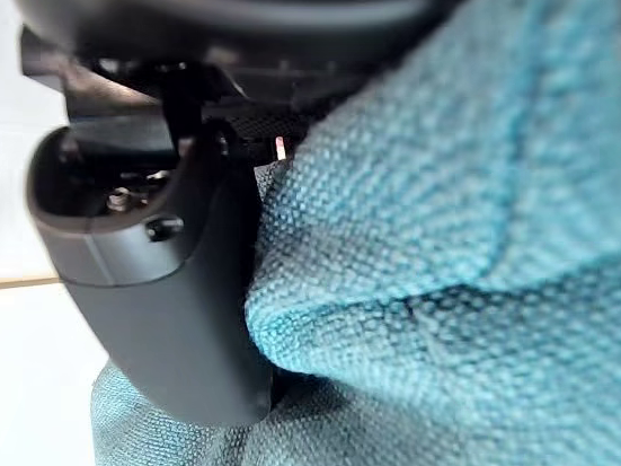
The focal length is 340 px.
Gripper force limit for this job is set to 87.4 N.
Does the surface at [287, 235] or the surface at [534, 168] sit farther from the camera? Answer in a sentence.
As for the surface at [287, 235] and the surface at [534, 168], the farther away is the surface at [287, 235].
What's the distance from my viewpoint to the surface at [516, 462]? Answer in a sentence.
In this image, the depth of the surface at [516, 462] is roughly 0.045 m.
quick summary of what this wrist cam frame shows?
A close-up of a black gripper part pressed up against folds of teal woven fabric, with a pale, bright background at the left.
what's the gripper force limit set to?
87.4 N
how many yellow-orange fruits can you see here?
There are zero yellow-orange fruits in view.
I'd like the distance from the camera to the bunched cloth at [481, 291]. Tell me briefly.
The depth of the bunched cloth at [481, 291] is 0.048 m.
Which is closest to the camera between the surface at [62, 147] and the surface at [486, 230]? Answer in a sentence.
Checking the surface at [62, 147] against the surface at [486, 230], the one with less depth is the surface at [486, 230].
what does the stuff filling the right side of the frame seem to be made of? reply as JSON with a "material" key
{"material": "woven fabric"}
